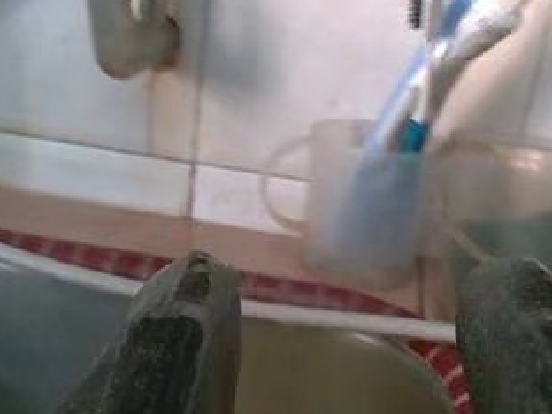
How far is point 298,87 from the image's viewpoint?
416 millimetres

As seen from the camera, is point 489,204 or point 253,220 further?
point 253,220

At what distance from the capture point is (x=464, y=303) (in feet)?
0.327

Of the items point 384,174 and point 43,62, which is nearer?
point 384,174

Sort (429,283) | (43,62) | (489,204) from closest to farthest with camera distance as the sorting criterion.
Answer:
(489,204) → (429,283) → (43,62)

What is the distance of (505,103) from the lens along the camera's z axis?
1.307 ft

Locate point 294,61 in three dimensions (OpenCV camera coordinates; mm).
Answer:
(11, -83, 411)

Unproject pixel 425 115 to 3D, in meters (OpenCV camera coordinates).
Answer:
(0.071, -0.043, 0.340)

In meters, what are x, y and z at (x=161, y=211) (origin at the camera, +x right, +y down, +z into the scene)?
(-0.072, 0.003, 0.452)

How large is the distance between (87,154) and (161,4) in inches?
4.48

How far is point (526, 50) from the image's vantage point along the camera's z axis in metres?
0.389

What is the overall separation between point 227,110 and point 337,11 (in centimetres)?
8.5

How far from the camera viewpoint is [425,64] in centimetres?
32.4

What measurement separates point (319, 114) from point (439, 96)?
96 millimetres

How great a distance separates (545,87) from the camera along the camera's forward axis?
1.289 feet

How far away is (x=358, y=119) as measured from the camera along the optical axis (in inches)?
16.34

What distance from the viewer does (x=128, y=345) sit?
71 mm

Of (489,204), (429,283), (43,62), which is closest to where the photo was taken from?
(489,204)

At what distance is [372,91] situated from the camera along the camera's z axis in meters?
0.409

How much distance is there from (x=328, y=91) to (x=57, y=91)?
16.5cm

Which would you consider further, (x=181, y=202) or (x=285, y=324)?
(x=181, y=202)

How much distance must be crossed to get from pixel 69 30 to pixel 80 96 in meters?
0.038

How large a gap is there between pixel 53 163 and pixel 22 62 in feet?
0.207
